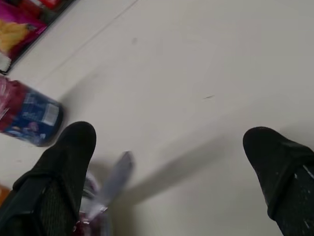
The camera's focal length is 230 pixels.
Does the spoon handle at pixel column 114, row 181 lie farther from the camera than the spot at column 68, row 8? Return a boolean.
False
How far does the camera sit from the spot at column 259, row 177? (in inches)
3.6in
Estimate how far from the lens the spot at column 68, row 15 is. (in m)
0.428m
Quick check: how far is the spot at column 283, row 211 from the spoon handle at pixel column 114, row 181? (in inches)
4.1in
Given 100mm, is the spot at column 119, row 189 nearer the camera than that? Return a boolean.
False
